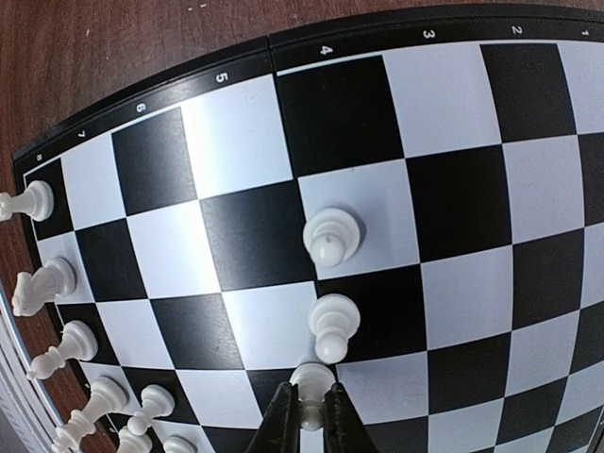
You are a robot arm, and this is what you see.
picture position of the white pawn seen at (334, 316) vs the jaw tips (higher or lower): higher
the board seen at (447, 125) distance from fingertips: 92 mm
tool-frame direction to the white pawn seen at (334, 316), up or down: up
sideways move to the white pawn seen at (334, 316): 6 mm right
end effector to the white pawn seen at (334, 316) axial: 9 mm
